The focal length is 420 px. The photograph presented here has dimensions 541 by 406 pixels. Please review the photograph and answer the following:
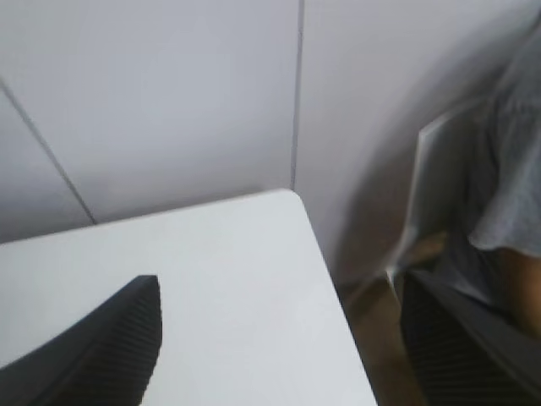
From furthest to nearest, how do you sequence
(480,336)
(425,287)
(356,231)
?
(356,231), (425,287), (480,336)

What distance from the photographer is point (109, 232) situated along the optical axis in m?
0.613

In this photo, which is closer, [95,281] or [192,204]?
[95,281]

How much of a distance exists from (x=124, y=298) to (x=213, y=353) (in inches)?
19.04

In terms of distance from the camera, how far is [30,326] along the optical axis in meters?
0.543

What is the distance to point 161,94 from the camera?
1.685ft

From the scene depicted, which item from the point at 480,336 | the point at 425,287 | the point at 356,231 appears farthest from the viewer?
the point at 356,231

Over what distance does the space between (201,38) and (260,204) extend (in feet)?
0.904

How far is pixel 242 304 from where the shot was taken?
57.9 cm

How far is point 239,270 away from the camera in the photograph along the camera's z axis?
60.3 cm

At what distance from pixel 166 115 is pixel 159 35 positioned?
116mm

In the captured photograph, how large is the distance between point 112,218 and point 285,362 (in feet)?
1.156

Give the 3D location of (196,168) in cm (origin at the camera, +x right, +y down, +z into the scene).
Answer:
(-11.4, -3.0, 64.9)

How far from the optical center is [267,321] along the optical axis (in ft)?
1.871

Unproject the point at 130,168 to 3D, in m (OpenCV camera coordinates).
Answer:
(-0.199, -0.028, 0.603)

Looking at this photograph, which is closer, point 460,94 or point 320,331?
point 320,331

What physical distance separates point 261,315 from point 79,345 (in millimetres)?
513

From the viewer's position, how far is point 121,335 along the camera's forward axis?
0.092 meters

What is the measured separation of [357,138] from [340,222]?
0.292 metres

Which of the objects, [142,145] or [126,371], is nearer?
[126,371]

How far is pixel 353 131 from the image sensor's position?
2.287 ft

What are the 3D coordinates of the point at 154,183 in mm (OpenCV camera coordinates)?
(-178, -7, 647)

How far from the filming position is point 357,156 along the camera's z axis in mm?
761
